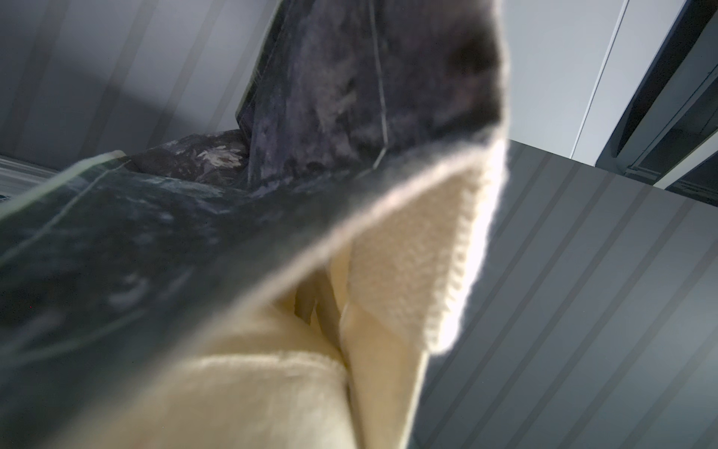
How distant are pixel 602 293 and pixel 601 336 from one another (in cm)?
7.4

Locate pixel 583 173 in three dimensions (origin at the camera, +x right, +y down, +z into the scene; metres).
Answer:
(0.473, -0.101, 0.530)

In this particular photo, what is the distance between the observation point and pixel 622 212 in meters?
0.487

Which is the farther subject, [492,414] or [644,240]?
[492,414]

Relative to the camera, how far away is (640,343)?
0.443m

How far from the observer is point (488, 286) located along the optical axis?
585 millimetres

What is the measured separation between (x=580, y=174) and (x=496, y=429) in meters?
0.532

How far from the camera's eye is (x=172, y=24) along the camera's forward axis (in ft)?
1.004

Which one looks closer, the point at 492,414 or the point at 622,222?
the point at 622,222

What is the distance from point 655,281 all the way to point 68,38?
89.4cm

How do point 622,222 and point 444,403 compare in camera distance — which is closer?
point 622,222

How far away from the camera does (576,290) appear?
501mm

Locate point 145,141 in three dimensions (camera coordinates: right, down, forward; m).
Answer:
(-0.291, -0.106, 0.342)

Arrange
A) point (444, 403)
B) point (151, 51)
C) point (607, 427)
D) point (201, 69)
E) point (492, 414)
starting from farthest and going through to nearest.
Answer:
point (444, 403), point (492, 414), point (607, 427), point (201, 69), point (151, 51)

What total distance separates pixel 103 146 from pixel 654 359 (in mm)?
893

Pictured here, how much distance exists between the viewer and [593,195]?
1.687 ft

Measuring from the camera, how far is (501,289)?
0.570 meters

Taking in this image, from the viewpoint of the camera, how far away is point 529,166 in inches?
23.06

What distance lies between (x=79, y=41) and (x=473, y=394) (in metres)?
0.823

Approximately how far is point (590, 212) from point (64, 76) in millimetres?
834

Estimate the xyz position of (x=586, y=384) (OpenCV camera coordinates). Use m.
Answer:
(0.425, 0.280, 0.469)

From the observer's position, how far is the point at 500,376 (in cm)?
54.0

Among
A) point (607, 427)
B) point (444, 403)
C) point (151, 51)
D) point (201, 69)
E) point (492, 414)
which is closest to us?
point (151, 51)
